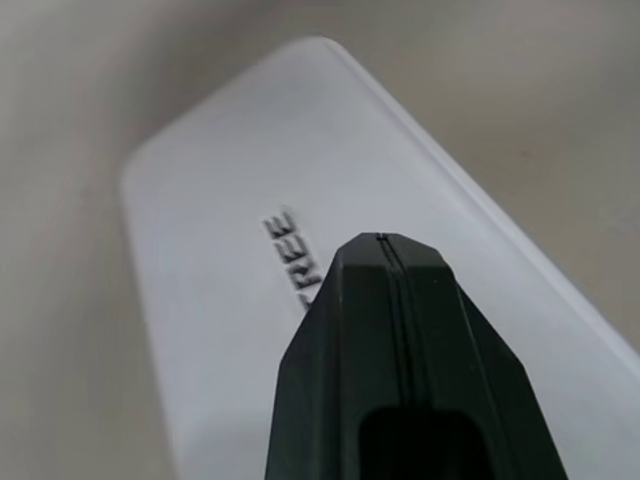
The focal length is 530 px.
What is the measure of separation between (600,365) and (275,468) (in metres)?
0.06

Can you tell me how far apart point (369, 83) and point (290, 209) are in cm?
4.8

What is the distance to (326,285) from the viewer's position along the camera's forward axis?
3.03 inches

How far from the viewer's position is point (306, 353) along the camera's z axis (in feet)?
0.22

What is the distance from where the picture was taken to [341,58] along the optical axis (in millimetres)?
163

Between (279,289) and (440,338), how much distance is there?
57mm

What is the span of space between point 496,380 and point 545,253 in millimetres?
50

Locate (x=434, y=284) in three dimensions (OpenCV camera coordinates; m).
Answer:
(0.016, 0.006, 0.071)

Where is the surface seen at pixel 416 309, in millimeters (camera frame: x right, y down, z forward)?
(12, 9, 67)

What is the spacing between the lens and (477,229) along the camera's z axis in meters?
0.11

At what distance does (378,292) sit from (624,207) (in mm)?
72

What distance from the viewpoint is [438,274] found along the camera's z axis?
7.3cm

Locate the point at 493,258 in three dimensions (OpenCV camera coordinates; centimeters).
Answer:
(3.5, 0.4, 10.5)

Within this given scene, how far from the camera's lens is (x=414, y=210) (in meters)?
0.12

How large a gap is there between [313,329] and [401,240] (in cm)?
2.5

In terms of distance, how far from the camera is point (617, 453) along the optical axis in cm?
8.3

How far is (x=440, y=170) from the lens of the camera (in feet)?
0.40

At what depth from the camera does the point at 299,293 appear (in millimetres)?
112

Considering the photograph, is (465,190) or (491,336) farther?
(465,190)

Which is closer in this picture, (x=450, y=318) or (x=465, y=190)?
(x=450, y=318)
